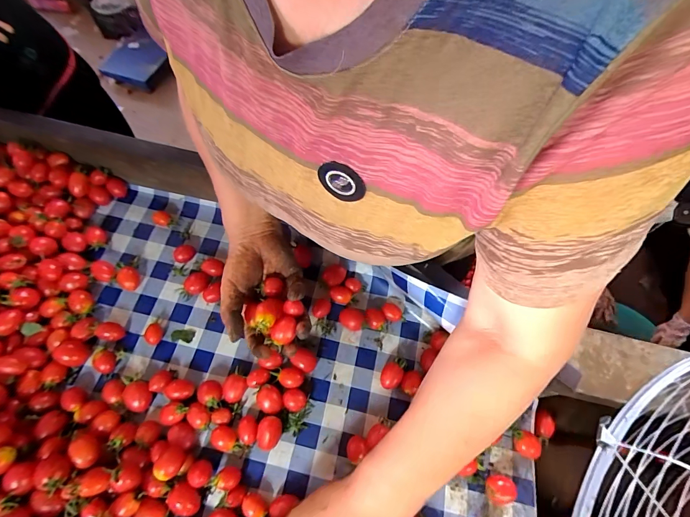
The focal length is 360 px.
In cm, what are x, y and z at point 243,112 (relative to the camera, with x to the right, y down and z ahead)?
(-7.5, -10.7, 26.0)

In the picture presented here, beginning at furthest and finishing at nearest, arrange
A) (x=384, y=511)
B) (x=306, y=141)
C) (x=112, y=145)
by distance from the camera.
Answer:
(x=112, y=145) → (x=384, y=511) → (x=306, y=141)

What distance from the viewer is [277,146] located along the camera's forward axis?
26.3cm

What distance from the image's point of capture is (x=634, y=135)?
148 millimetres

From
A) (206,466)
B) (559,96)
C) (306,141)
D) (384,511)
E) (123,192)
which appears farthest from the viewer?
(123,192)

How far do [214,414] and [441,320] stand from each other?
271 mm

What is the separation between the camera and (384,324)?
1.510 ft

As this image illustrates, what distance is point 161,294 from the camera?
46.7cm

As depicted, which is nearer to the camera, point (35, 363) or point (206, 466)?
point (206, 466)

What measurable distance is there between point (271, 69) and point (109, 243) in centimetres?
38.8

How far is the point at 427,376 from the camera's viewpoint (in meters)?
0.317

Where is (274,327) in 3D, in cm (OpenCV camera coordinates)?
(-7.2, 7.1, 36.3)

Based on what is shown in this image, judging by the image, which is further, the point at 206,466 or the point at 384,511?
the point at 206,466

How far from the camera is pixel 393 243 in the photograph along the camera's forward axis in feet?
0.872

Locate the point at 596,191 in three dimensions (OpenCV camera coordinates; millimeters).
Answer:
(119, -32, 168)

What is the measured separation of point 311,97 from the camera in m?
0.229

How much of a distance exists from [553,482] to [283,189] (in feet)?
1.592

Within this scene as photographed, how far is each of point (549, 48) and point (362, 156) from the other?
0.114m

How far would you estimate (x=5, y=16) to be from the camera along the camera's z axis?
675mm

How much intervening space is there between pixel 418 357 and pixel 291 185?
284 mm

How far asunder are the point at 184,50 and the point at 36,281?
14.35 inches

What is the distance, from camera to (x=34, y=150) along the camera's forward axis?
1.562ft

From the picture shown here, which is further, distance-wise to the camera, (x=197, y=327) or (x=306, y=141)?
(x=197, y=327)
